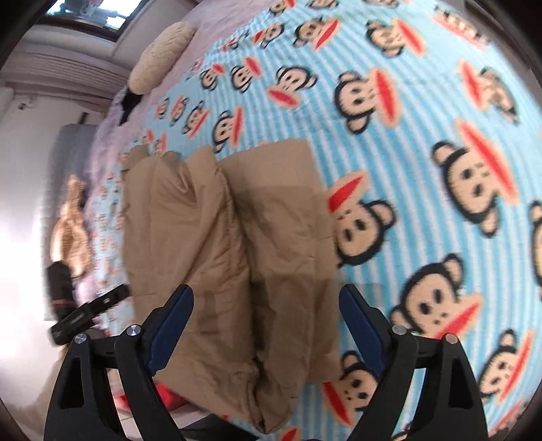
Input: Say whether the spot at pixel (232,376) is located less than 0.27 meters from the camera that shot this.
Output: Yes.
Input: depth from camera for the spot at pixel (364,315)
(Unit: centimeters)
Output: Somewhere near 7.9 centimeters.
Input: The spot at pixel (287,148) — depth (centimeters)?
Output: Maybe 14.5 centimeters.
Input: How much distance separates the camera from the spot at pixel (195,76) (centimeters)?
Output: 38.2 centimeters, roughly.
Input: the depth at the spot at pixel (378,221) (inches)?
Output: Close to 6.2 inches.
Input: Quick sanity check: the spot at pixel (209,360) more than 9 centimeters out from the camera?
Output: Yes.
